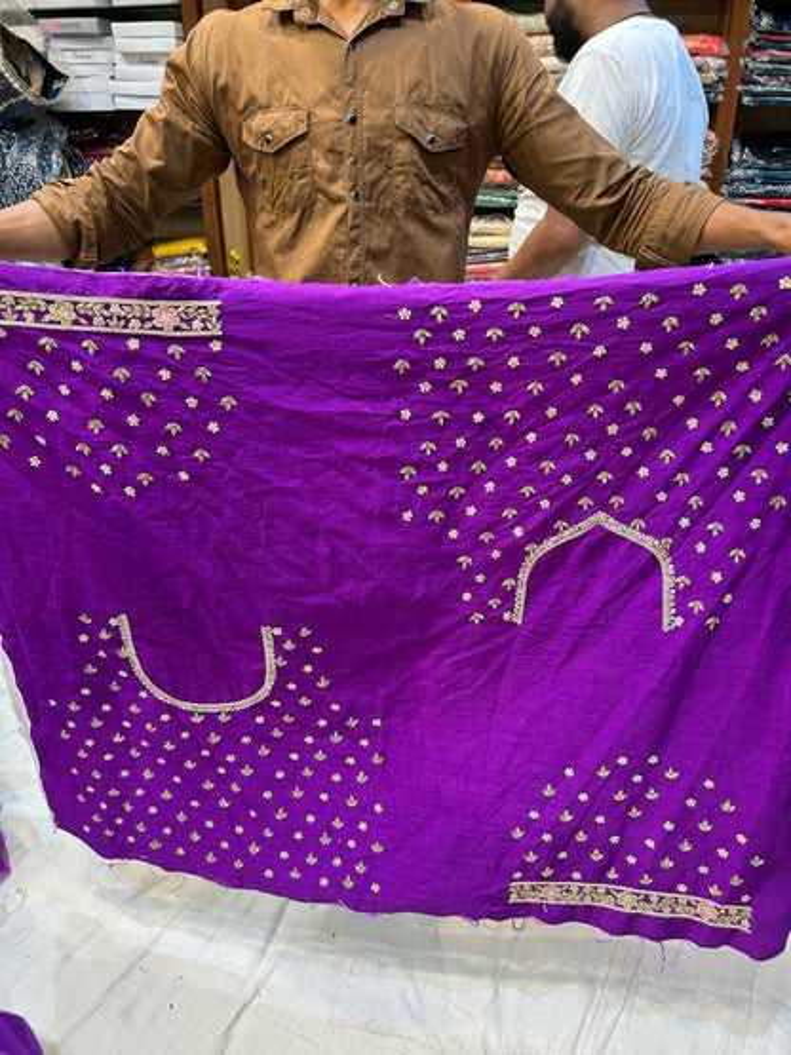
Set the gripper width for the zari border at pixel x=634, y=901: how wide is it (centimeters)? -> 3.3 cm
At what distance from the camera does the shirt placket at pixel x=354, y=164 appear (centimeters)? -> 152.3 cm
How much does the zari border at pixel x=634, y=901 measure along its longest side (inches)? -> 13.9 in
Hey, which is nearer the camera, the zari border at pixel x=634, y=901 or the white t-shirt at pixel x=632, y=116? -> The zari border
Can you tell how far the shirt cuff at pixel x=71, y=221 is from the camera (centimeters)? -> 152.2 cm
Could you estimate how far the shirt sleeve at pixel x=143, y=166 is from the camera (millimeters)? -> 1572 mm
